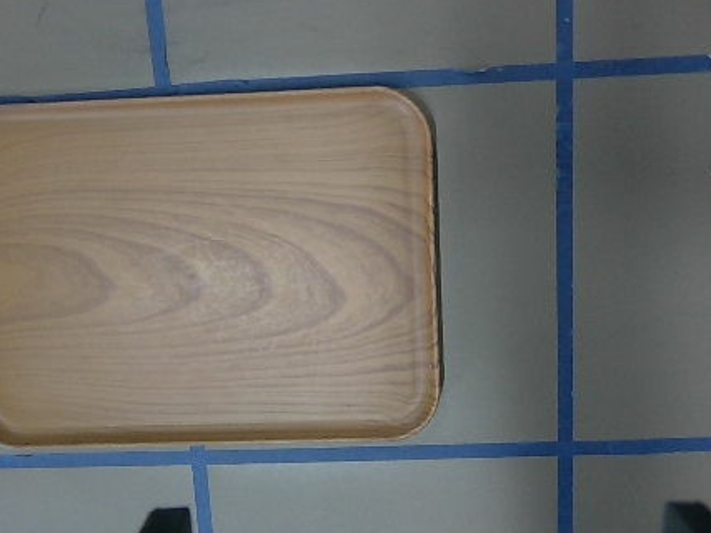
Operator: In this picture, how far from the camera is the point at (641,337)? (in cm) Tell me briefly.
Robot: The point at (641,337) sits about 48.8 centimeters away.
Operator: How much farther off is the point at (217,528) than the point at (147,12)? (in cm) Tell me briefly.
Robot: Something like 7.0 centimeters.
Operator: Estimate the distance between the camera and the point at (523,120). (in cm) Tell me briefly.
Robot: Estimated at 46.3 centimeters.
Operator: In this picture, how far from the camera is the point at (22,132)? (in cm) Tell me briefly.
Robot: Looks like 48.1 centimeters.
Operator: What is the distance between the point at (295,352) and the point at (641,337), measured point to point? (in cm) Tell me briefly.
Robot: Somewhere around 22.0 centimeters.
